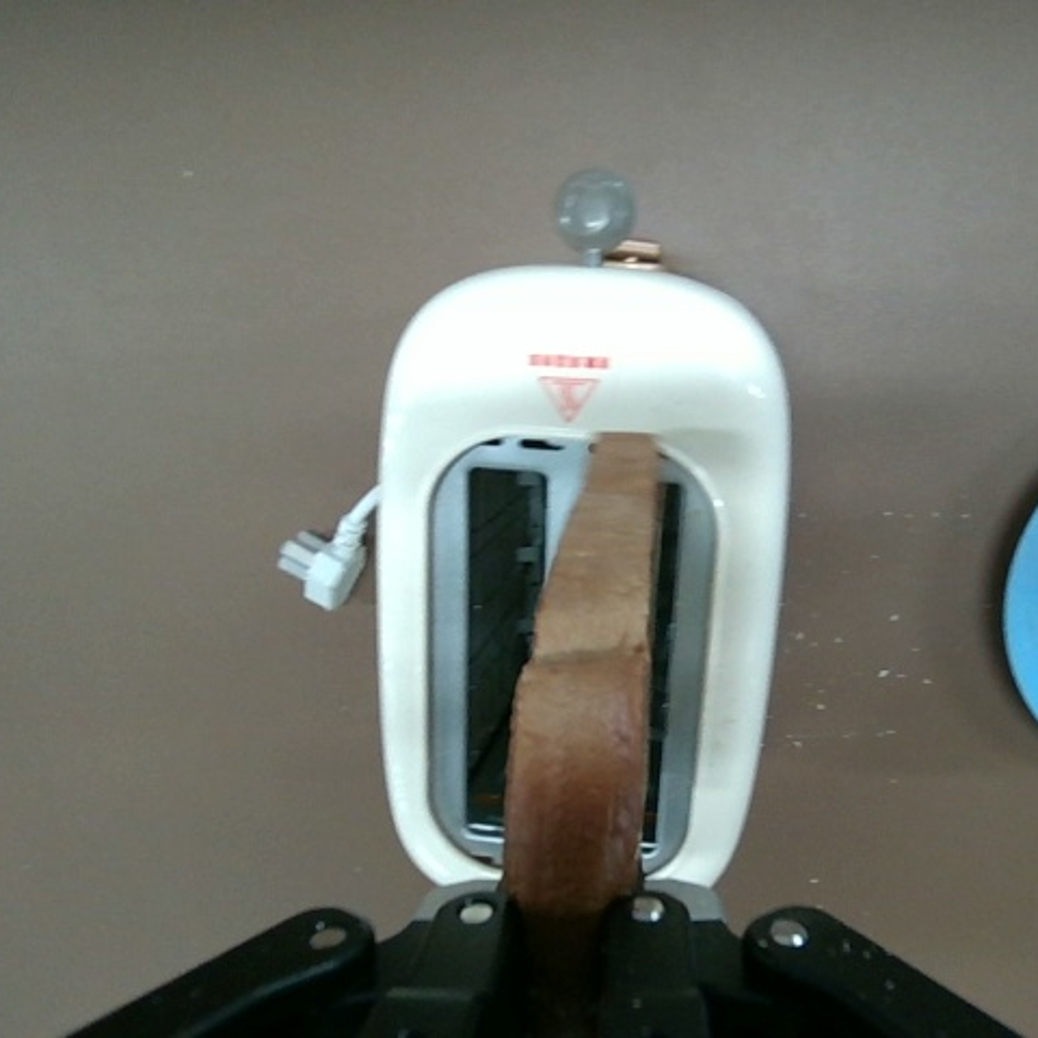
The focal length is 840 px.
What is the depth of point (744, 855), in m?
0.46
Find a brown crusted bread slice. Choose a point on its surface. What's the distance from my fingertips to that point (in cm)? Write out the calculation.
Where the fingertips would meet: at (582, 844), depth ≈ 16.4 cm
Brown crusted bread slice: at (576, 768), depth ≈ 11.9 cm
Ahead = object depth − fingertip depth = 11.9 − 16.4 = -4.5 cm
Right of the fingertips ≈ 0.2 cm
Down from the fingertips ≈ -2.8 cm
Distance = √(ahead² + right² + down²) = √((-4.5)² + 0.2² + (-2.8)²) = 5.3 cm
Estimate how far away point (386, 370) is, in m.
0.41
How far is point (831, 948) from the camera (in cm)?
10.7
